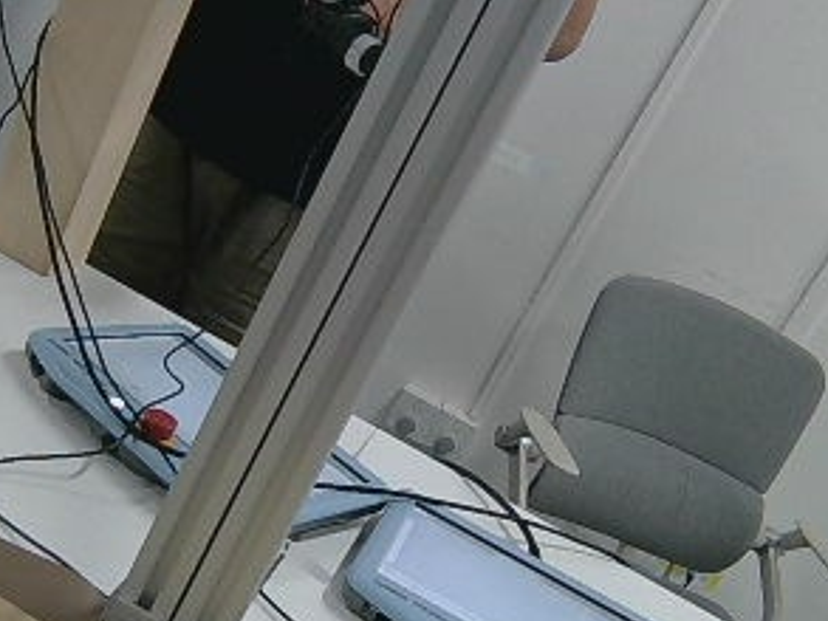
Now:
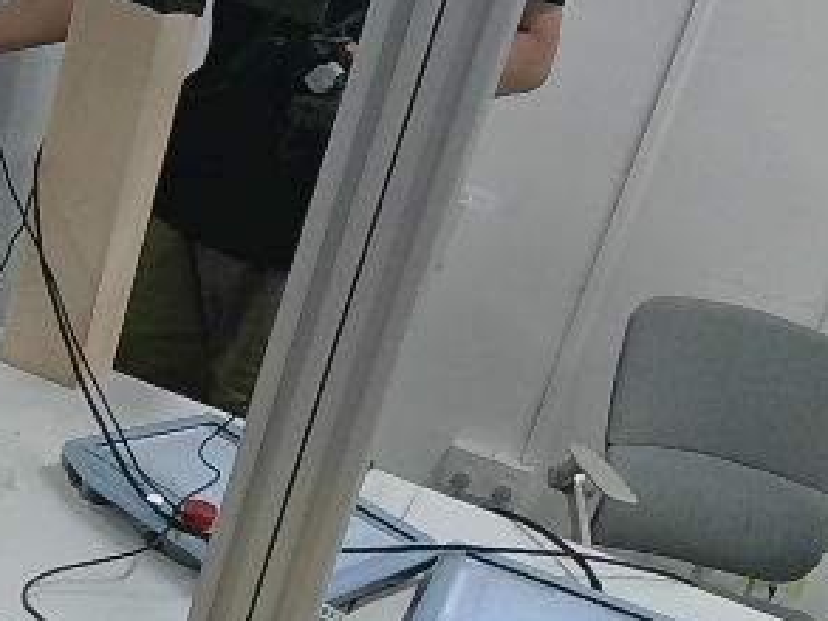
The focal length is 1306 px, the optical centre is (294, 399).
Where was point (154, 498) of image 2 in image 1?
[115, 401]
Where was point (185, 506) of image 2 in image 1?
[145, 414]
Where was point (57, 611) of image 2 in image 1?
[6, 500]
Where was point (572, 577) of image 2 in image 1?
[512, 540]
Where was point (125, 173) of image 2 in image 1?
[131, 66]
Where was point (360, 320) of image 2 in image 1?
[374, 262]
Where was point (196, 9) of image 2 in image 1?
out of view
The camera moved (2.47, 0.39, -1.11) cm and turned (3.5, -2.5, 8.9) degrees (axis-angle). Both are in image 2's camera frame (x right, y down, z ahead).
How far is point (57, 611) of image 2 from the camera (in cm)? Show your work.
Same point in image 1: (6, 500)
Lens distortion: small
Corrected for the turn = (6, 500) rotated by (-3.5, 2.5, -8.9) degrees = (88, 618)
Disparity in x = 88 - 57 = 31 px
Pixels from centre = 88 - 294 = -206 px
Depth = (focal length * move right - pixels from centre * move ahead) / disparity = (1306 * 2.47 - (-206) * (-1.11)) / 31 = (3225.82 - 228.66) / 31 = 2997.16 / 31 = 96.7 cm
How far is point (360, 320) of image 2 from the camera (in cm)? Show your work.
Same point in image 1: (374, 262)
Lens distortion: small
Corrected for the turn = (374, 262) rotated by (-3.5, 2.5, -8.9) degrees = (415, 327)
Disparity in x = 415 - 360 = 55 px
Pixels from centre = 415 - 294 = 121 px
Depth = (focal length * move right - pixels from centre * move ahead) / disparity = (1306 * 2.47 - 121 * (-1.11)) / 55 = (3225.82 - (-134.31)) / 55 = 3360.13 / 55 = 61.1 cm
